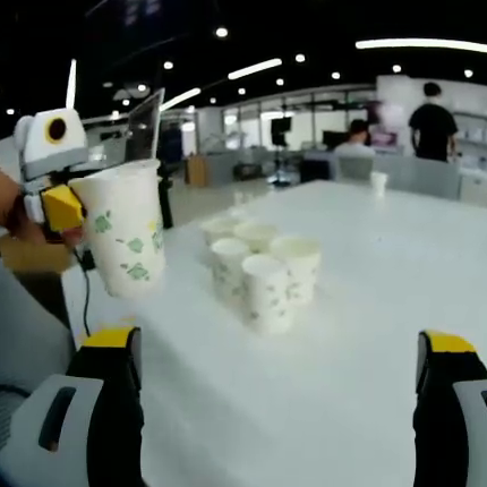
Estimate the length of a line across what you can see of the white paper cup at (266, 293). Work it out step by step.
Real span ≈ 4.9 cm
Edge pixels: (245, 295), (287, 292)
Span in the image = √((287 - 245)² + (295 - 292)²) = 42 px
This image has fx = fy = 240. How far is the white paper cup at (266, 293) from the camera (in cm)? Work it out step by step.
Depth = focal length · real span / span in the image = 240 · 4.9 / 42 = 28.0 cm
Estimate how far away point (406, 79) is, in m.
3.54
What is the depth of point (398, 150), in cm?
260.0
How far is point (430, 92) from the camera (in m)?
1.74
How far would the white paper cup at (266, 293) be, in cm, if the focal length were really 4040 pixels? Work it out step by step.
Depth = focal length · real span / span in the image = 4040 · 4.9 / 42 = 471.3 cm
